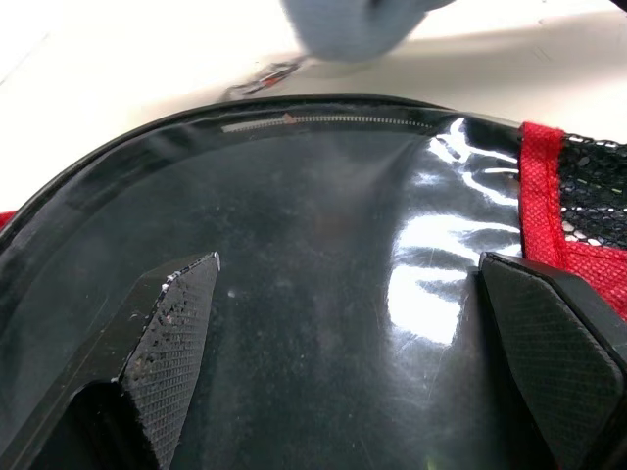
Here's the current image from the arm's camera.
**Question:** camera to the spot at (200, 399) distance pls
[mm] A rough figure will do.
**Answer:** 90

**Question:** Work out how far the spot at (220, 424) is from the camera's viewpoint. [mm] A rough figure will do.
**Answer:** 87

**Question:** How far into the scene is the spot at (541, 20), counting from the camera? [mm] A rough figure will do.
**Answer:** 213

